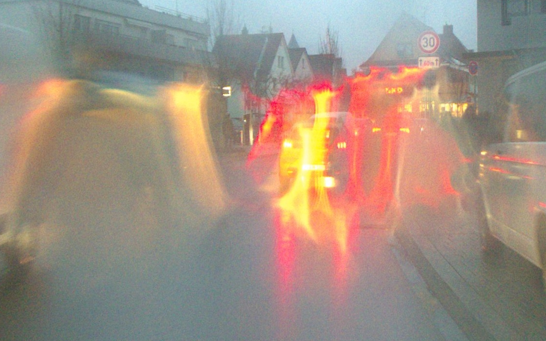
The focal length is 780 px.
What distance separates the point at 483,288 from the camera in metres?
7.14

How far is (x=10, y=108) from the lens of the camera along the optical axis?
7.54m

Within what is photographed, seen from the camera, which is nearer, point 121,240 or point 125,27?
point 121,240

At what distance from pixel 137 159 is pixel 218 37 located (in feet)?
39.4

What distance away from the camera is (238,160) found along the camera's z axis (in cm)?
3316

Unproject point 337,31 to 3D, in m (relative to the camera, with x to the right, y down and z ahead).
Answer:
(3.86, -7.97, 46.69)

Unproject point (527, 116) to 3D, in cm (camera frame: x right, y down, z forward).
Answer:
(235, -48, 726)

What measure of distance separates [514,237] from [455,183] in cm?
1314

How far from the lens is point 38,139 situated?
823 centimetres

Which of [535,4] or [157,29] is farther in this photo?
[157,29]

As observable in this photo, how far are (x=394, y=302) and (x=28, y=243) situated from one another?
12.4 feet

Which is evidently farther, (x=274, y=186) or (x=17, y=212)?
(x=274, y=186)

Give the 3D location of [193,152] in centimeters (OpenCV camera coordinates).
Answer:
(-395, -89, 3919)

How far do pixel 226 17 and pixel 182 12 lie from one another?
118 ft

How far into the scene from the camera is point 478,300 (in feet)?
22.3

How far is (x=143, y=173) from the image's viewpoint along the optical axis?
23.3 meters

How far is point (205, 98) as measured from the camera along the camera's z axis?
39726 mm

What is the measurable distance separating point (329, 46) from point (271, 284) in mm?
40553

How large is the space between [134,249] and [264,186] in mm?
8484

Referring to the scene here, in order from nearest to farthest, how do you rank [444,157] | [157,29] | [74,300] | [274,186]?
[74,300]
[274,186]
[444,157]
[157,29]

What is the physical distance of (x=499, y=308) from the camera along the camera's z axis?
21.2 ft

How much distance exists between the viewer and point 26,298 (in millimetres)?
6918

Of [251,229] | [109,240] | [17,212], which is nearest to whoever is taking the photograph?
[17,212]
